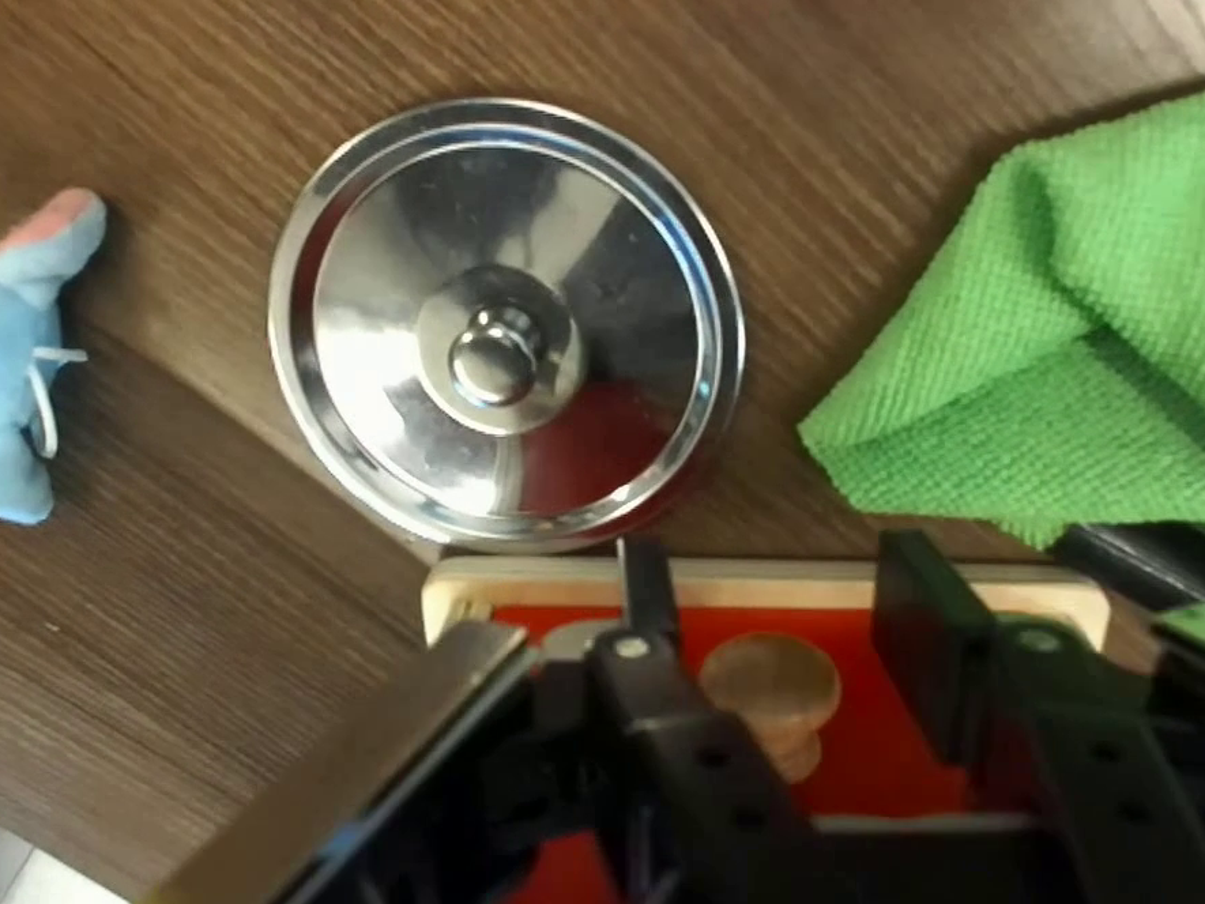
<question>How broad is the metal lid at (386,294)?</question>
<answer>10.1 cm</answer>
<question>How far into the scene is the metal lid at (386,294), counting from the camera?</question>
<answer>20.7 cm</answer>
